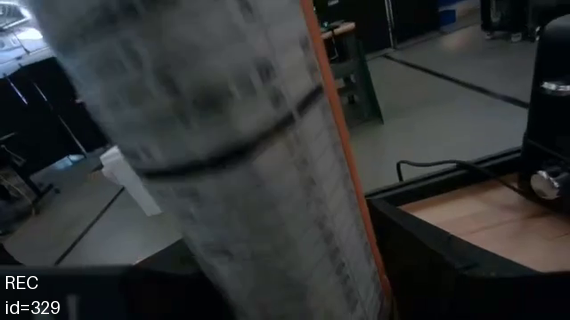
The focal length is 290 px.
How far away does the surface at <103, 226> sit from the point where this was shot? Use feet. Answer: 8.3
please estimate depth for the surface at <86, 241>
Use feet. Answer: 7.8
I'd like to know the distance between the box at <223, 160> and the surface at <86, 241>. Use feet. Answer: 9.6
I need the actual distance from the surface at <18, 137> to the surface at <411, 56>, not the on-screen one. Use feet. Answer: 17.6
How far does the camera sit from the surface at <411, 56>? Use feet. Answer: 12.8
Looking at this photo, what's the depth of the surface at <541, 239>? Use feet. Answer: 0.8
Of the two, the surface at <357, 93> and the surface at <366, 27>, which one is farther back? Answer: surface at <366, 27>
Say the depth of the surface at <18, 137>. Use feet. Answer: 12.4
